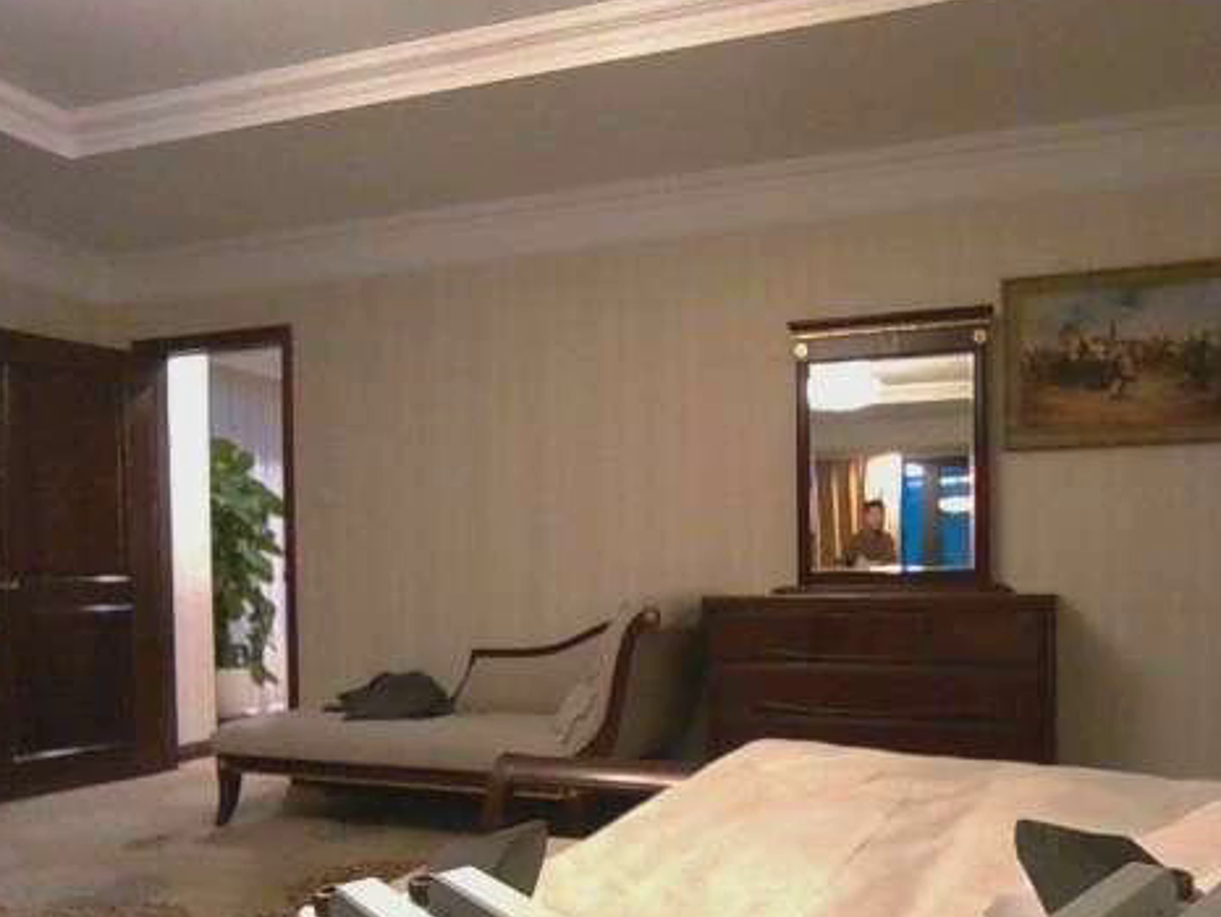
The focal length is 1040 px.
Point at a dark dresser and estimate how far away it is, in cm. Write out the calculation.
Pixel: (918, 672)
Edges: (708, 677), (1051, 677)
Apparent size = 1051 - 708 = 343 px
Real size ~ 108.9 cm
Depth = focal length * real size / apparent size = 1040 * 108.9 / 343 = 330.2 cm
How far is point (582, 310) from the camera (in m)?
4.016
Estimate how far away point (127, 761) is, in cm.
458.6
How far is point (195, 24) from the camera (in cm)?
294.1
